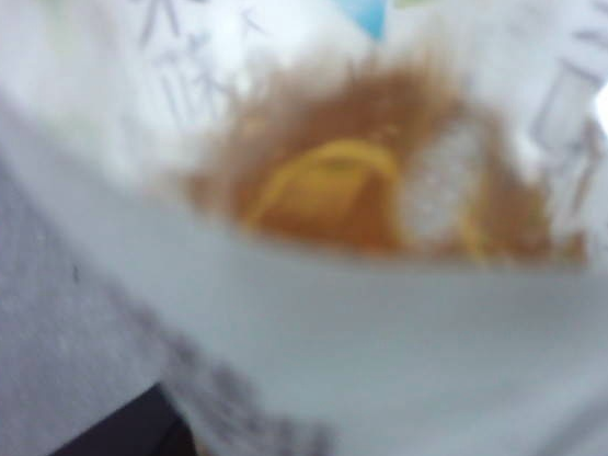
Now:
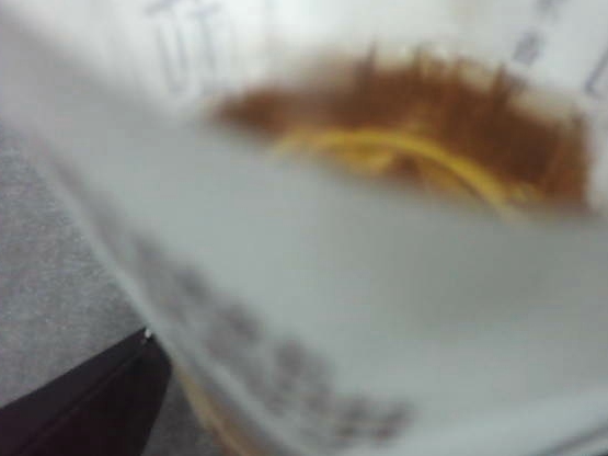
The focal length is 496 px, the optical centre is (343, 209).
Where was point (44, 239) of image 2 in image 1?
hidden
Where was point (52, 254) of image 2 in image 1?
hidden
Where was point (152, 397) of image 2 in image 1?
on the gripper
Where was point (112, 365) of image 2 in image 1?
on the gripper
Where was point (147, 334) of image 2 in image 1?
on the gripper
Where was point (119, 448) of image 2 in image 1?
on the gripper
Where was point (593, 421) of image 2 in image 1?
on the gripper
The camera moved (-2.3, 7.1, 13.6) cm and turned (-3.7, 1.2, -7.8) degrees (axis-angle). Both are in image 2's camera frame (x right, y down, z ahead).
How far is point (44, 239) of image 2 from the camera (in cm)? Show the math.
In image 1: hidden, so can't triangulate
Depth ≈ 20.5 cm
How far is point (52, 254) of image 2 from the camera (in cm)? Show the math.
In image 1: hidden, so can't triangulate
Depth ≈ 20.1 cm
